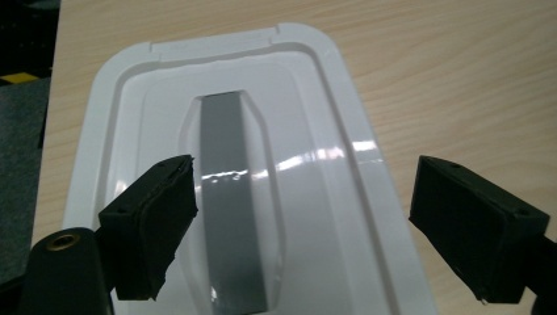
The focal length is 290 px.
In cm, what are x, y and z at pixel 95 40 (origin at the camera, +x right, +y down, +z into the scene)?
(-14.7, -9.4, 22.7)

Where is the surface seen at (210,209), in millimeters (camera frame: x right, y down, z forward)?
(-36, 28, 152)

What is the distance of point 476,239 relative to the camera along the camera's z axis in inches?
2.79

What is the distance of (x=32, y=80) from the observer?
110.9cm

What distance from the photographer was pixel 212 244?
143 mm

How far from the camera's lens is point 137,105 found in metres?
0.189

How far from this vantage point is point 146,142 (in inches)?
6.93

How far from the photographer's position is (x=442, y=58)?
206 mm

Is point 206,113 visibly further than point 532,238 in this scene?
Yes

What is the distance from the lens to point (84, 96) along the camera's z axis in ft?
0.656

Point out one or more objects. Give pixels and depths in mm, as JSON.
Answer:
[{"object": "white lid", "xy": [342, 150], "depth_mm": 173}]

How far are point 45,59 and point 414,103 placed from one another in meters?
1.427

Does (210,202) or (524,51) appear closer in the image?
(210,202)

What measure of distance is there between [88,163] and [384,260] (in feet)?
0.565

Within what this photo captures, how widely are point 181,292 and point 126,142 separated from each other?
96mm

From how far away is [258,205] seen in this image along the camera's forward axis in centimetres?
15.9

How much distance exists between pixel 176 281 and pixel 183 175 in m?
0.082

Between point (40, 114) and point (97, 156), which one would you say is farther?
point (40, 114)
